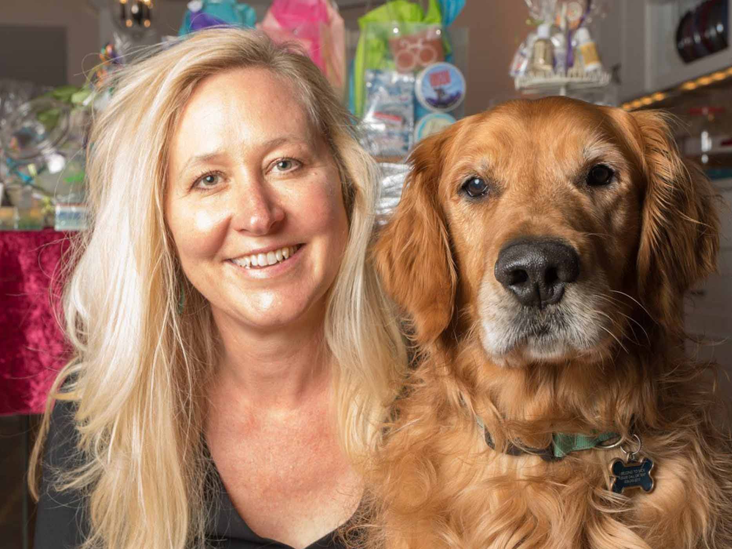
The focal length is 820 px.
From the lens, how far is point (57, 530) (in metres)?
1.69

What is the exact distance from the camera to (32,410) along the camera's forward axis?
2.12 meters

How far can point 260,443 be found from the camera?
1.65 metres

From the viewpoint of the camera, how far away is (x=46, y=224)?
7.56 feet

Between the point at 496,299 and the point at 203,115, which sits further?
the point at 203,115

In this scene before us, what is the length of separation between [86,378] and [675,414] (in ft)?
3.75

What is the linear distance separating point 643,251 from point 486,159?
29cm

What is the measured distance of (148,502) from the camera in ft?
5.12

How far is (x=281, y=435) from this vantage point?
1.65 metres

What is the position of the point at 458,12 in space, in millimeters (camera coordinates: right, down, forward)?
(286, -810, 2539)

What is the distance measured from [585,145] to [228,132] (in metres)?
0.62

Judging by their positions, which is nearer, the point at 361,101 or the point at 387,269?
the point at 387,269

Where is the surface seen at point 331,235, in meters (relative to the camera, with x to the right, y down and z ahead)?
(-0.07, -0.07, 1.56)

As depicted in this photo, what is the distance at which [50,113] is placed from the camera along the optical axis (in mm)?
2453

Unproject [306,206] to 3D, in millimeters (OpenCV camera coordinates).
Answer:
(-110, -126, 1505)

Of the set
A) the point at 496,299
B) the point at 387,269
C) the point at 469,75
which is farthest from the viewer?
the point at 469,75

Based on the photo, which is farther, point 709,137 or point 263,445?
point 709,137

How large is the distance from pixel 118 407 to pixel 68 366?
334mm

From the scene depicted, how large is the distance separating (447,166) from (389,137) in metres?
0.98

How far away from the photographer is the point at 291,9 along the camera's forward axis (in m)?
2.52

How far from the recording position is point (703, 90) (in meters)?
4.57

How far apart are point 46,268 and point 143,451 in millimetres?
752

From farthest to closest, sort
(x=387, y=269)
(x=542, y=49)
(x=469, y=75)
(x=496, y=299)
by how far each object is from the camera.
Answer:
(x=469, y=75) > (x=542, y=49) > (x=387, y=269) > (x=496, y=299)
